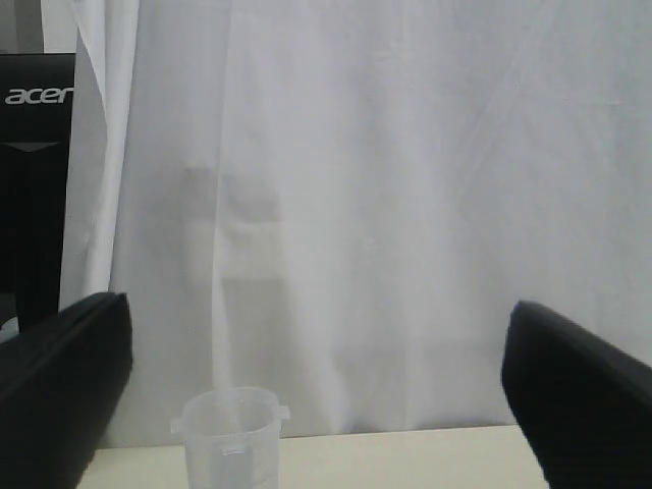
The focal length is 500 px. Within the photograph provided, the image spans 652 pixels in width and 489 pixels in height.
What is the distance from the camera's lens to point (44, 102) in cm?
71.3

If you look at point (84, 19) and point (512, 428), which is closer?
point (84, 19)

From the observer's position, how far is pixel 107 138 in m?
0.561

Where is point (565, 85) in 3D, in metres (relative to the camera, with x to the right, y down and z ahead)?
(0.306, -0.173, 0.641)

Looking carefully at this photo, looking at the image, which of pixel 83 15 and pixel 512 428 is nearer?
pixel 83 15

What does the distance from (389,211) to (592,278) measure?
293 mm

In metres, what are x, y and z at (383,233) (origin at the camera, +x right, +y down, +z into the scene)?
(0.076, 0.016, 0.642)

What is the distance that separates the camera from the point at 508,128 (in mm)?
642

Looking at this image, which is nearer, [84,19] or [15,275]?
[84,19]

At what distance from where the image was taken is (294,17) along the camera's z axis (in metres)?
0.598

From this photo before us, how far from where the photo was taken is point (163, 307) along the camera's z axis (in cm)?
63.2

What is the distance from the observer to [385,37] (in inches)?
24.05

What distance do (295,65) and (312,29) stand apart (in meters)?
0.047

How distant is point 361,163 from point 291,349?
25.5cm

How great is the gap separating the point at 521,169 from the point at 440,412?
34.0 cm

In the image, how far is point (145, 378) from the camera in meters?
0.646

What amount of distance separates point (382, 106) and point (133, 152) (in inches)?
11.99

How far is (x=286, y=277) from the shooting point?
2.082ft

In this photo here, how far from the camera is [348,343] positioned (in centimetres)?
65.7

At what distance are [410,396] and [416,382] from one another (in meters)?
0.021

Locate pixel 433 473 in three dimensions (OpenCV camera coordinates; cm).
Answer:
(12.6, 29.0, 58.4)
